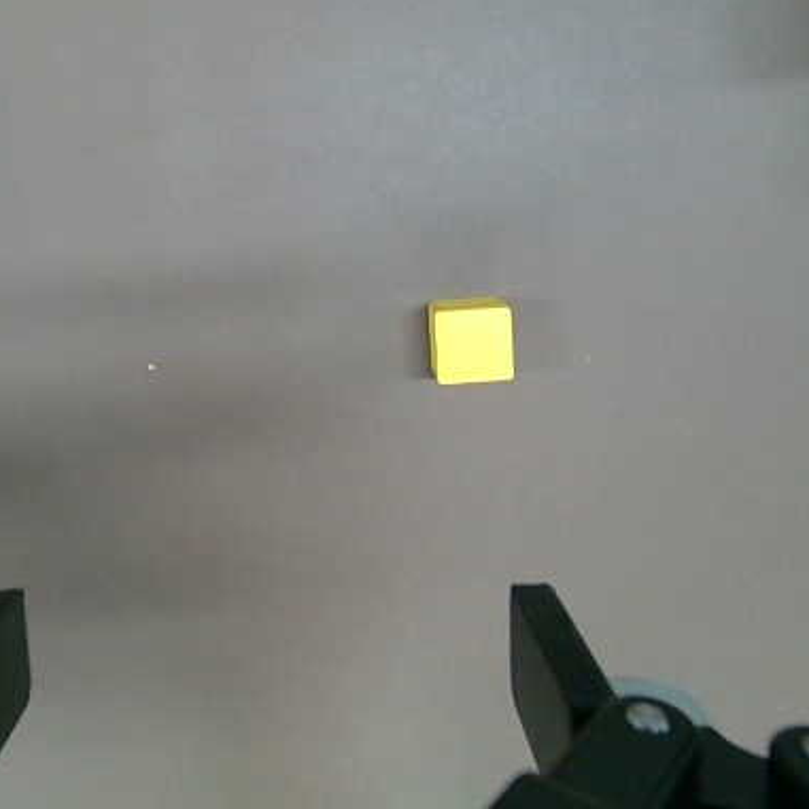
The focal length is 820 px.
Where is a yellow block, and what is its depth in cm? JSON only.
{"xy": [472, 330], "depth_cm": 53.0}
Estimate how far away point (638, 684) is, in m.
0.614
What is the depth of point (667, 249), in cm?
56.1
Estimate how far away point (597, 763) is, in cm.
9.8
